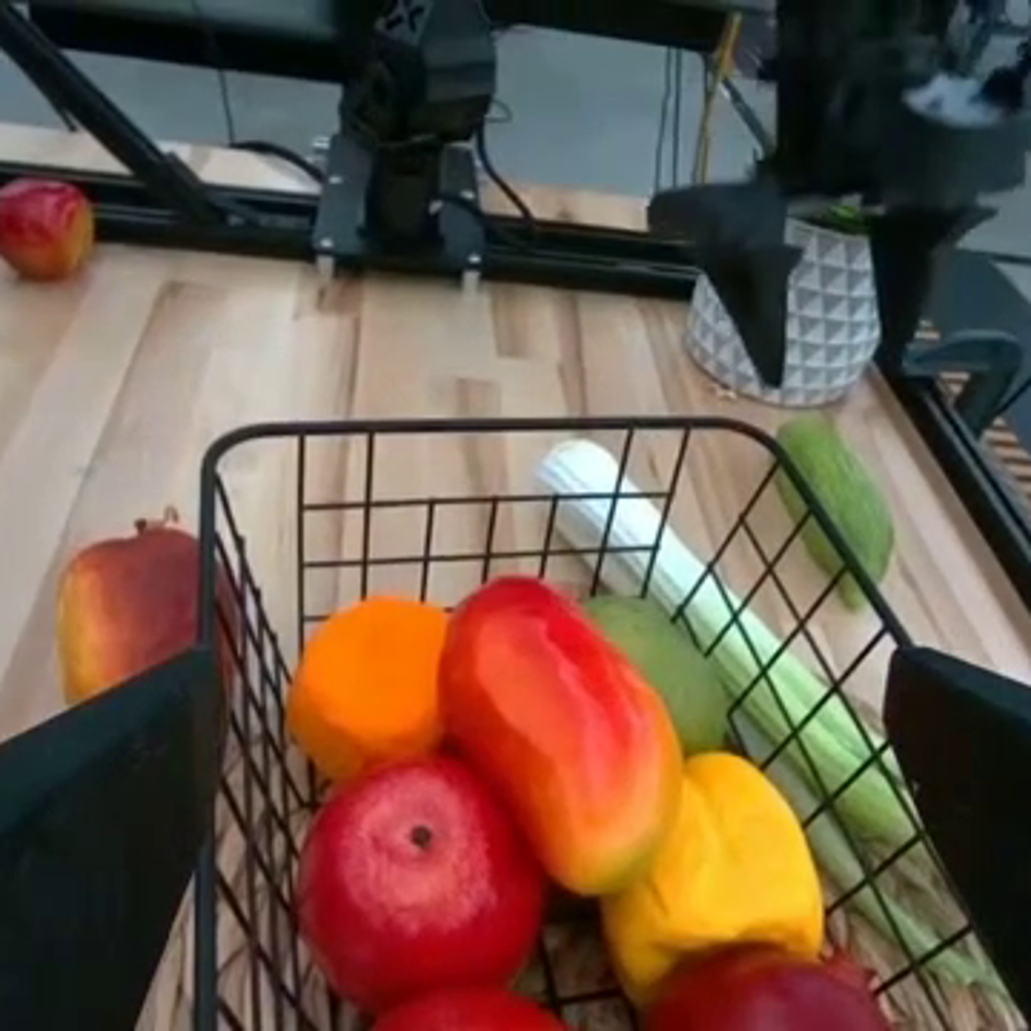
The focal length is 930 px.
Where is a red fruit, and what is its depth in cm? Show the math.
Pixel: (422, 883)
Edges: (298, 907), (531, 857)
Size in pixels = sqrt((531 - 298)^2 + (907 - 857)^2) = 238 px
Actual size ≈ 7.1 cm
Distance = focal length * actual size / size in pixels = 930 * 7.1 / 238 = 27.7 cm
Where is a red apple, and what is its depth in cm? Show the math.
Pixel: (41, 216)
Edges: (41, 181), (41, 279)
Size in pixels = 279 - 181 = 98 px
Actual size ≈ 6.2 cm
Distance = focal length * actual size / size in pixels = 930 * 6.2 / 98 = 58.8 cm
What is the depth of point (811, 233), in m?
0.560
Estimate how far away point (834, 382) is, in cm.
63.1
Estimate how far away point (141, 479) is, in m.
0.493
